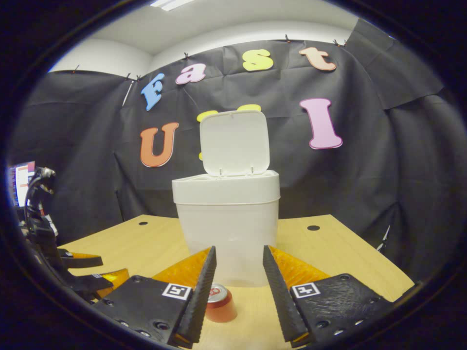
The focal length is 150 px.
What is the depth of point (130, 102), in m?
0.843
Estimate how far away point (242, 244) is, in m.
0.249
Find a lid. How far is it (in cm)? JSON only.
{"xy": [232, 130], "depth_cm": 40.9}
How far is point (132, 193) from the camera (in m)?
0.903
